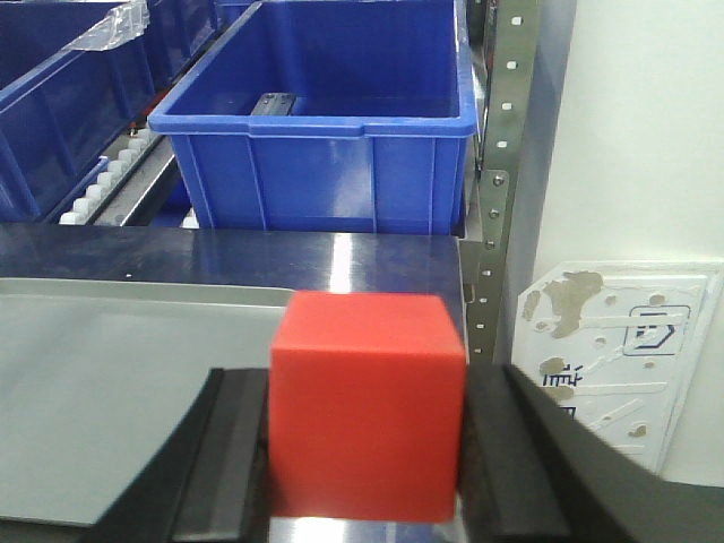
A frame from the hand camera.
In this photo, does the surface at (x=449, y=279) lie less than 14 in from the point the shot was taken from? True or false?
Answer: False.
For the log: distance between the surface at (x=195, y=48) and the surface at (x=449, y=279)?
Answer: 36 in.
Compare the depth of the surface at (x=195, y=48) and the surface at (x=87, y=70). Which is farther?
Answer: The surface at (x=195, y=48).
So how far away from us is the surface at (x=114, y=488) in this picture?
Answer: 15 in.
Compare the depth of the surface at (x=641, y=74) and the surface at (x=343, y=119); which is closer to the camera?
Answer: The surface at (x=343, y=119).
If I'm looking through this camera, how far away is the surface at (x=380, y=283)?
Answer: 23 in.
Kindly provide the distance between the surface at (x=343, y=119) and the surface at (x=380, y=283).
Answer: 7 in.
